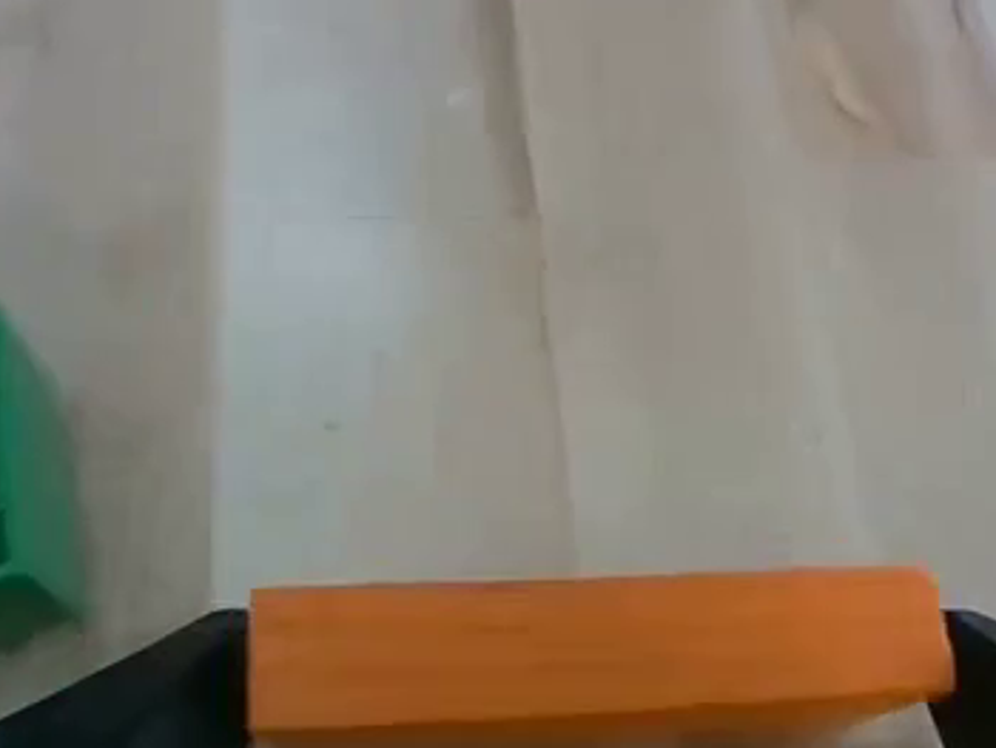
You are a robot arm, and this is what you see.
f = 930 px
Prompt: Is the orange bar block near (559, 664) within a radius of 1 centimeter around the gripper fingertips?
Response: nope

